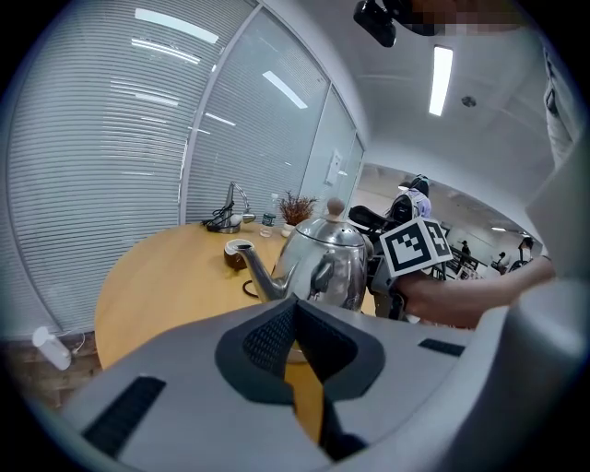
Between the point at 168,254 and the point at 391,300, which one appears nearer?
the point at 391,300

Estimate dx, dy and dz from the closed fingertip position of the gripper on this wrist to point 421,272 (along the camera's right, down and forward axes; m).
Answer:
(0.166, -0.001, 0.039)

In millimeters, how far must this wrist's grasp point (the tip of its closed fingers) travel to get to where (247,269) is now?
358

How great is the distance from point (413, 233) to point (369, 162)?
358.7 centimetres

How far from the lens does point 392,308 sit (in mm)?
174

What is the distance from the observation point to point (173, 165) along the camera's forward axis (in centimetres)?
54.1

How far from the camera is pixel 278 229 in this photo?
92.4 cm

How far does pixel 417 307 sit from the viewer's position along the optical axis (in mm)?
149

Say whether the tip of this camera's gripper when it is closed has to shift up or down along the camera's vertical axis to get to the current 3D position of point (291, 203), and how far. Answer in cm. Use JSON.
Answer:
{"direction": "up", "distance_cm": 22.3}

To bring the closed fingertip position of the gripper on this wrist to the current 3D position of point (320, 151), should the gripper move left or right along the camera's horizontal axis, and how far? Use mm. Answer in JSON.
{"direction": "right", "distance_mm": 287}

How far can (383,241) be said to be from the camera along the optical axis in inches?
7.16

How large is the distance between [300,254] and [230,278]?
0.306 meters

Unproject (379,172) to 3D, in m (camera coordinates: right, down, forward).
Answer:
(2.146, -1.575, 3.057)

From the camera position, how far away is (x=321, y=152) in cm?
148.7

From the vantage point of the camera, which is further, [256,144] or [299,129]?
[299,129]

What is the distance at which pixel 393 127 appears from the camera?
7.698 ft

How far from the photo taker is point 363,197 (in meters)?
3.468

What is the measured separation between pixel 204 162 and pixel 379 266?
3.042 feet

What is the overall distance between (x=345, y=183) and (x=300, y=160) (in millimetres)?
1508

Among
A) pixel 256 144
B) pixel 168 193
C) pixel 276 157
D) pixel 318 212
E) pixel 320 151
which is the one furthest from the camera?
pixel 318 212

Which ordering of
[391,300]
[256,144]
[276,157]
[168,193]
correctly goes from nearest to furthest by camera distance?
1. [391,300]
2. [168,193]
3. [256,144]
4. [276,157]

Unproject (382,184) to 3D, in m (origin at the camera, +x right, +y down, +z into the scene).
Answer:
(2.245, -1.286, 3.135)

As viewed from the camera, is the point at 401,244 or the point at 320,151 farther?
the point at 320,151

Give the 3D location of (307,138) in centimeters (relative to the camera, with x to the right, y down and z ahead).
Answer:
(12.4, -95.0, 121.5)

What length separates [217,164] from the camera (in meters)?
0.726

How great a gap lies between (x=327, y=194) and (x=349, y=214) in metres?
1.192

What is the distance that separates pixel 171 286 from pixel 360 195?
13.164 feet
